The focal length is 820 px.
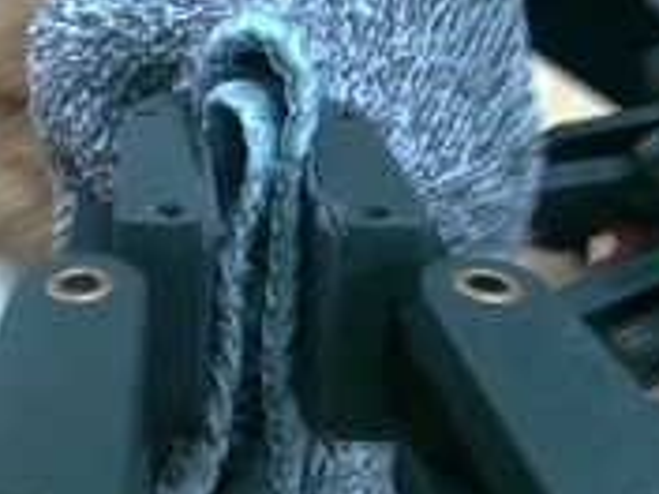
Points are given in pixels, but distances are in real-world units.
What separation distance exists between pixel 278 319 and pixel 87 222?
0.98 inches

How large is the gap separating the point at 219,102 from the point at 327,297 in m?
0.029

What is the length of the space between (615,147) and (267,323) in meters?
0.203

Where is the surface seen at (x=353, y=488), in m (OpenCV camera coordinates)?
(0.002, 0.031, 0.109)

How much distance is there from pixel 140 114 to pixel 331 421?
44 millimetres

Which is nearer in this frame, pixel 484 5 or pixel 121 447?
pixel 121 447

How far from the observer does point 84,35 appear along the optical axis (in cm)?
10.6

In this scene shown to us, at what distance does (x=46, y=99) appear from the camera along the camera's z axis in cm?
10.8

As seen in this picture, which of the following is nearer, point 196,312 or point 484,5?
point 196,312

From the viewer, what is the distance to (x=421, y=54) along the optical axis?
129 millimetres

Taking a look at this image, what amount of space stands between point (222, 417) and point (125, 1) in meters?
0.058

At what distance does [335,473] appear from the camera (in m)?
0.108

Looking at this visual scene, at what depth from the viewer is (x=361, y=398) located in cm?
9.0

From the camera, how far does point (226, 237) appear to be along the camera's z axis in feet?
0.309

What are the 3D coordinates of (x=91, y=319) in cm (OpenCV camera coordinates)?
(-2.1, 0.6, 6.9)

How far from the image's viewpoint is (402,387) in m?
0.084

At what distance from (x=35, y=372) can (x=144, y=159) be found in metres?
0.035

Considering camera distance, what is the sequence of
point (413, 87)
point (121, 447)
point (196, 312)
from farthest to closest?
point (413, 87)
point (196, 312)
point (121, 447)

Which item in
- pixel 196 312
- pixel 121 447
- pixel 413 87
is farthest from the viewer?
pixel 413 87

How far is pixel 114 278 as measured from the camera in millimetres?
75

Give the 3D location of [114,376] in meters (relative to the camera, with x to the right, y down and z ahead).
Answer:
(-0.017, 0.010, 0.063)

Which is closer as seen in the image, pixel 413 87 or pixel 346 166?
pixel 346 166

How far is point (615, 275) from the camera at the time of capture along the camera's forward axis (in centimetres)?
24.6
